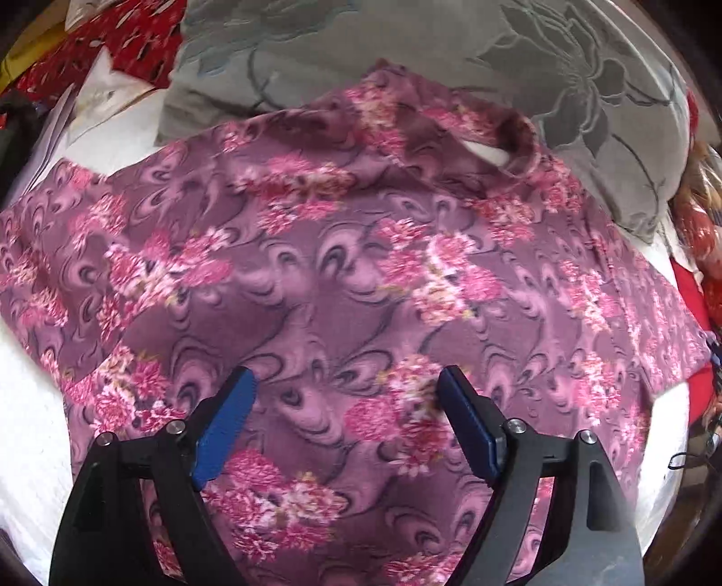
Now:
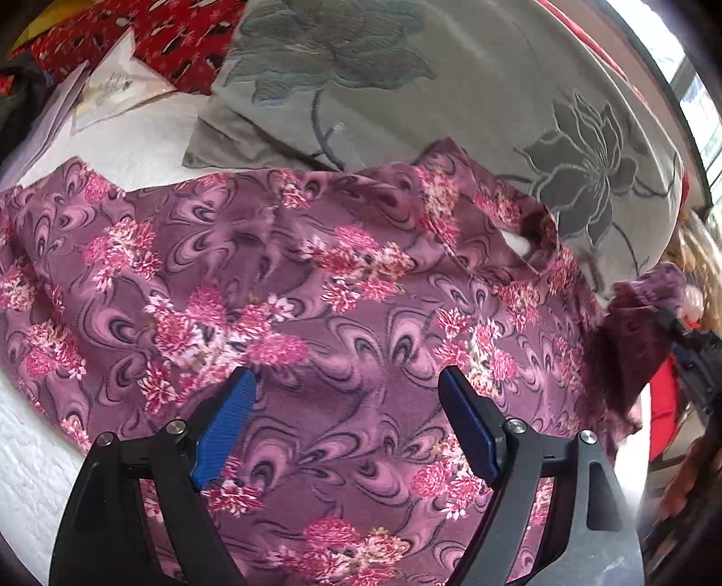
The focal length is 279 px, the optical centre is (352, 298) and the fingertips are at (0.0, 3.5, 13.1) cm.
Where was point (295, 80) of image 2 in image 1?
[232, 48]
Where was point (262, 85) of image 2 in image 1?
[206, 60]
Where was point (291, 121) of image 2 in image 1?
[232, 82]
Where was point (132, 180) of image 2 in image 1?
[113, 168]
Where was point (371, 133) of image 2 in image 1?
[305, 74]
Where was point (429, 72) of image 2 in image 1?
[351, 5]
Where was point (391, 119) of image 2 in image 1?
[322, 56]
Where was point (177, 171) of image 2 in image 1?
[149, 151]
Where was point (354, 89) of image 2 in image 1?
[285, 41]
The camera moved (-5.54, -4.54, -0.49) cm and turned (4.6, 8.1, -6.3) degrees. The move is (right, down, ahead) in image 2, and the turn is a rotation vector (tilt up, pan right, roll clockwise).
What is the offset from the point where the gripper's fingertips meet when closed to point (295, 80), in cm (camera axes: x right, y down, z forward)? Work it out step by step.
Match in image 1: (232, 48)
Lens distortion: too large to triangulate
Depth ≈ 14.4 cm
Right of the camera ≈ -3.8 cm
Down from the camera ≈ -14.8 cm
From the fingertips = (right, down, depth) - fingertips = (-3.8, -14.8, 14.4) - (0.0, 3.5, 13.1) = (-3.8, -18.3, 1.3) cm
Would the fingertips close on that exact spot? no
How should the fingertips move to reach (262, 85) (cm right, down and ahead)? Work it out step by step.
Match in image 1: (206, 60)
Lens distortion: too large to triangulate
Depth ≈ 14.3 cm
Right of the camera ≈ -6.2 cm
Down from the camera ≈ -14.7 cm
From the fingertips = (right, down, depth) - fingertips = (-6.2, -14.7, 14.3) - (0.0, 3.5, 13.1) = (-6.2, -18.2, 1.2) cm
Would the fingertips close on that exact spot? no
